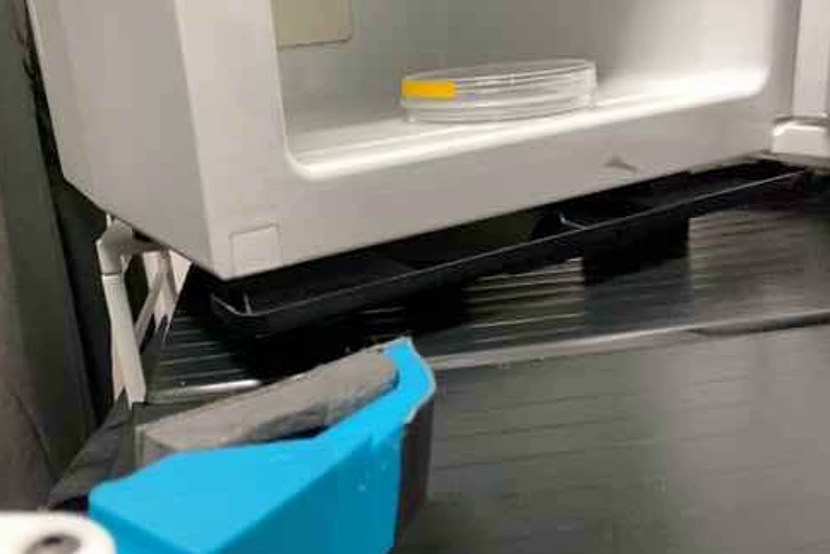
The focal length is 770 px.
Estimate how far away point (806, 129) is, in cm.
39.3
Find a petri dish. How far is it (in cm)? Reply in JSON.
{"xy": [506, 91], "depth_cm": 35.1}
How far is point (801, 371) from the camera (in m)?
0.257
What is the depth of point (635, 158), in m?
0.361
